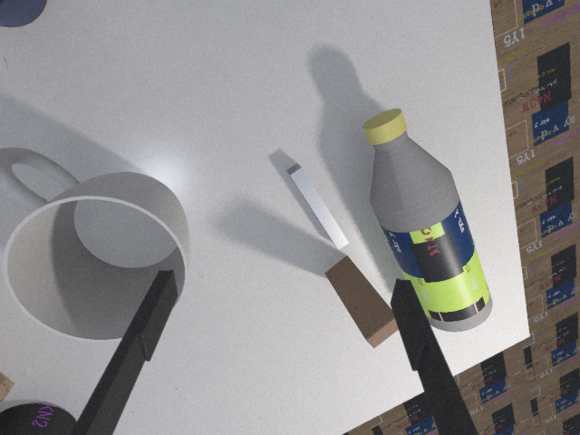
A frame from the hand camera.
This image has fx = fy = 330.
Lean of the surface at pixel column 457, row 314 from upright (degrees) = 66
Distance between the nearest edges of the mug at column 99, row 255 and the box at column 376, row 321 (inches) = 5.1
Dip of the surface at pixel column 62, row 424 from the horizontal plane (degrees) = 90
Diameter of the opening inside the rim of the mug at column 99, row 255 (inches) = 3.6
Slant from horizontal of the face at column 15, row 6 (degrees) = 90
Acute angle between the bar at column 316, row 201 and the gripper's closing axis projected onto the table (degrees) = 56
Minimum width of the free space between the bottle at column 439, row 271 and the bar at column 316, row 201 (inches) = 1.2
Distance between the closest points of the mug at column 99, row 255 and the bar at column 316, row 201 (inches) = 3.4
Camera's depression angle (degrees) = 65
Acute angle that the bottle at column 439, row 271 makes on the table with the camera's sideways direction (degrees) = 61
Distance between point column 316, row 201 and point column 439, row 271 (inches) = 4.6
